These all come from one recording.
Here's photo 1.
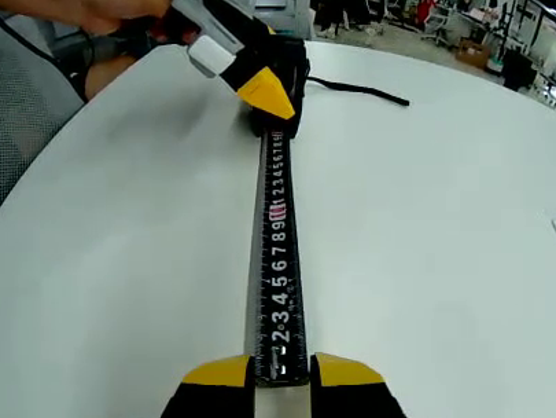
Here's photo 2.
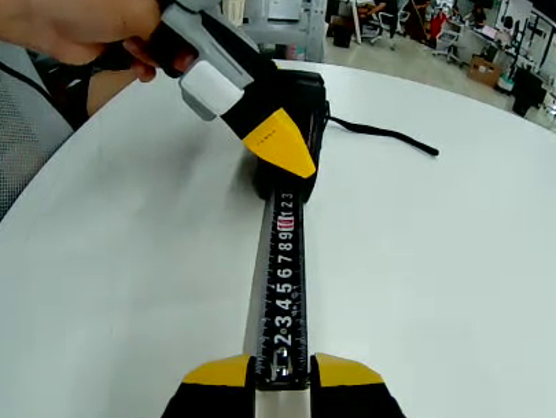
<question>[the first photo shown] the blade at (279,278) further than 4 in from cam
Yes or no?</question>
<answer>Yes.</answer>
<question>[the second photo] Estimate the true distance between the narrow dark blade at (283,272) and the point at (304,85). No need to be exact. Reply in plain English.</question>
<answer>Straight-line distance, the narrow dark blade at (283,272) to the point at (304,85): 5 in.</answer>
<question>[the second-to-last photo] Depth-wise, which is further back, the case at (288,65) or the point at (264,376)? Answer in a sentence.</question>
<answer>Out of the case at (288,65) and the point at (264,376), the one further from the camera is the case at (288,65).</answer>
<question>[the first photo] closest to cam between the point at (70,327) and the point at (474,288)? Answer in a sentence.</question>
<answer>Of the point at (70,327) and the point at (474,288), nearest the camera position is the point at (70,327).</answer>
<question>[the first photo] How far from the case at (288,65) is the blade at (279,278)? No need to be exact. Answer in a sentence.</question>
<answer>The 3D distance between the blade at (279,278) and the case at (288,65) comes to 7 in.</answer>
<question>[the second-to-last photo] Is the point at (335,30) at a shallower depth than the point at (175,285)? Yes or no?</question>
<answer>No.</answer>
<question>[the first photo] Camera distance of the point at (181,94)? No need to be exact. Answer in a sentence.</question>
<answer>The estimated depth of the point at (181,94) from the camera is 13 in.</answer>
